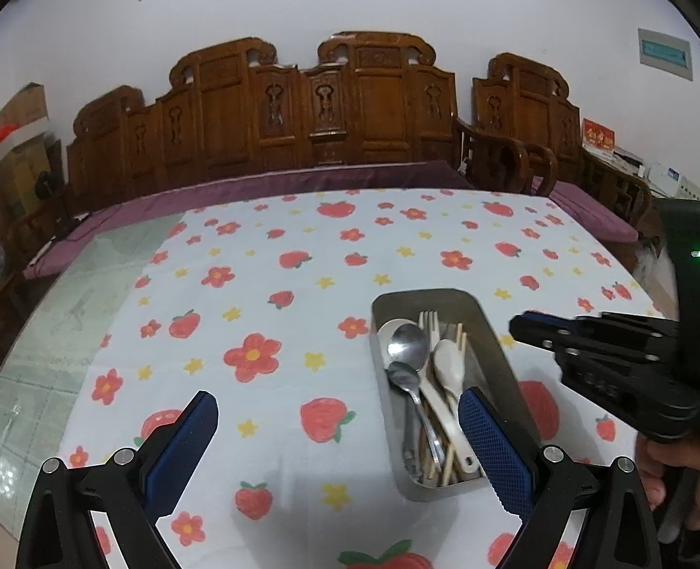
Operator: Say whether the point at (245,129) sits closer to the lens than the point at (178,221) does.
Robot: No
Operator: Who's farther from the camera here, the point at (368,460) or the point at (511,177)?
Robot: The point at (511,177)
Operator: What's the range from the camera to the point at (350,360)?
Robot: 32.4cm
